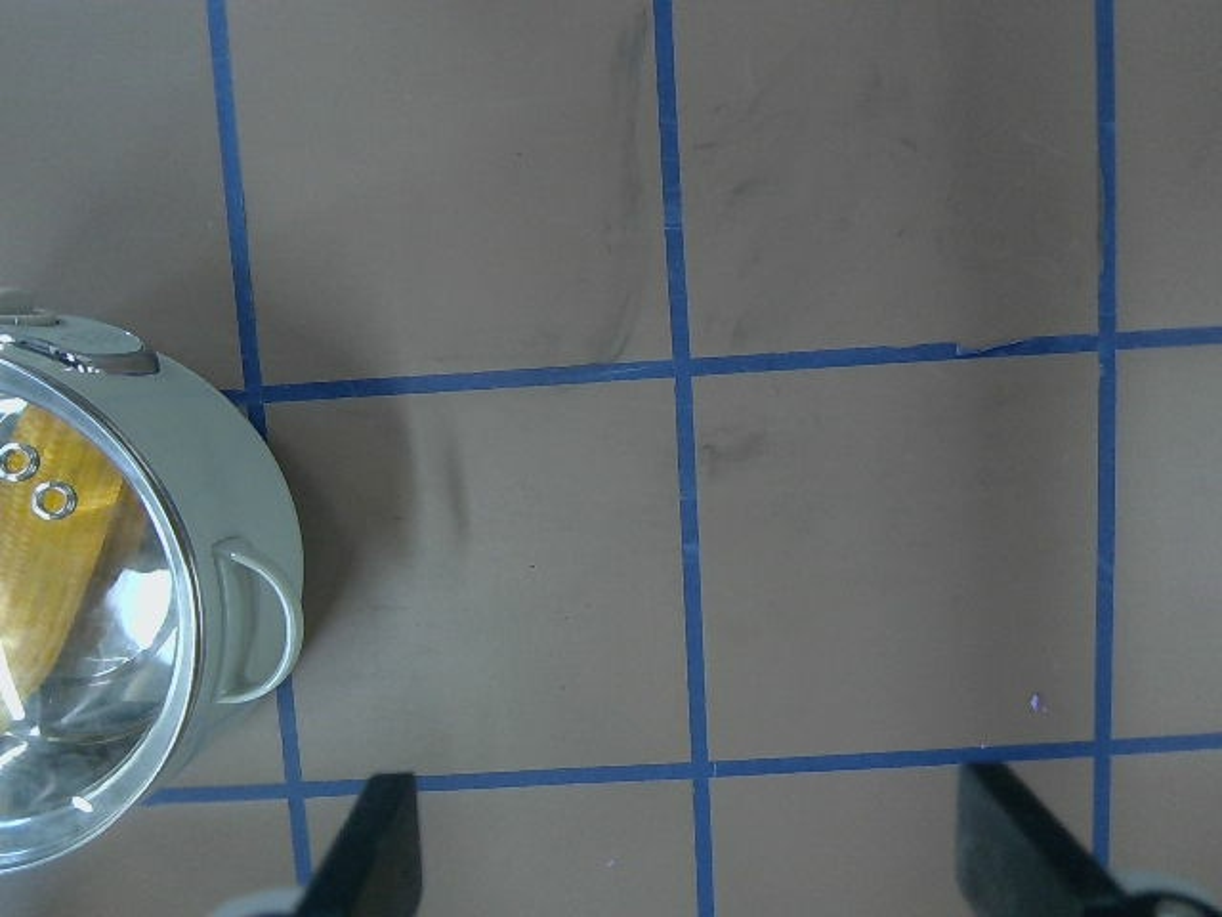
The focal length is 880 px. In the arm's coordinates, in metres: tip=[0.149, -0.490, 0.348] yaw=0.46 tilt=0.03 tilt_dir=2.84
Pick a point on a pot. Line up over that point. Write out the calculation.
Pot: pixel (231, 499)
Spot straight below the gripper: (653, 517)
Offset right in the image ≈ -0.208 m
Offset up in the image ≈ 0.022 m
Image right, in the arm's axes = (cos(yaw), sin(yaw)) = (cos(0.46), sin(0.46)) = (0.896, 0.444)
Image up, in the arm's axes = (-sin(yaw), cos(yaw)) = (-0.444, 0.896)
Move = offset right × image right + offset up × image up = -0.208 × (0.896, 0.444) + 0.022 × (-0.444, 0.896) = (-0.196, -0.073) m
Goal = tip + move = (0.149, -0.490) + (-0.196, -0.073) = (-0.047, -0.563) m
Distance to move = √((-0.196)² + (-0.073)²) = 0.209 m
Lined up before moving (within 0.02 m)? 0.209 ≥ 0.02, so no
